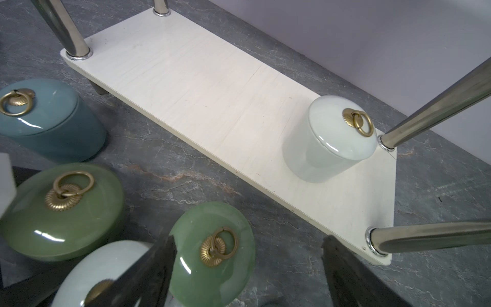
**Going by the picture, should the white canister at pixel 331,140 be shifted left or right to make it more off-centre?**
right

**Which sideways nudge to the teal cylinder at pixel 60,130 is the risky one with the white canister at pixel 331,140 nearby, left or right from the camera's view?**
right

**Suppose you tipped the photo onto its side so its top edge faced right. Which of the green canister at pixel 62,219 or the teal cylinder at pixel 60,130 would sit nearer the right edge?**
the teal cylinder

